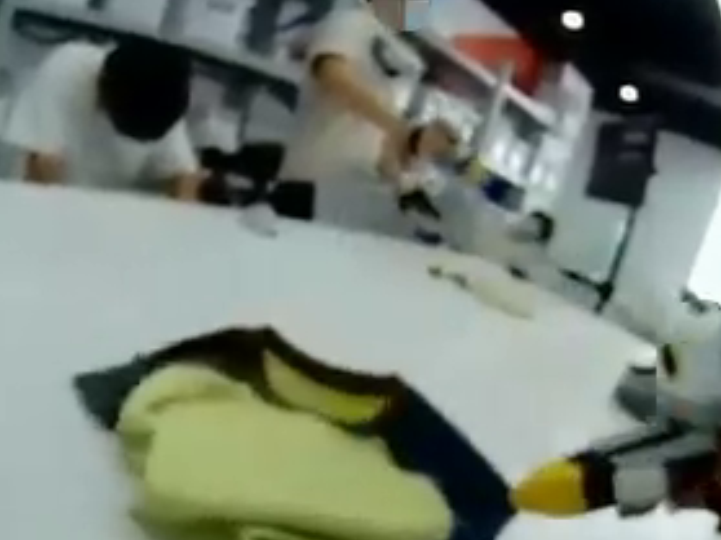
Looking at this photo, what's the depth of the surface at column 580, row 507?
28.5 cm
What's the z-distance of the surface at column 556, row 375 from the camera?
88.8 cm
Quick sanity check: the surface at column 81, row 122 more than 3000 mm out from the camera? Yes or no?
No
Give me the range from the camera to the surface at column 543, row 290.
202.8 cm
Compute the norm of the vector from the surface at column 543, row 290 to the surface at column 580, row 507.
183.5 cm
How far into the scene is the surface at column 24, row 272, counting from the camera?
52.9 cm
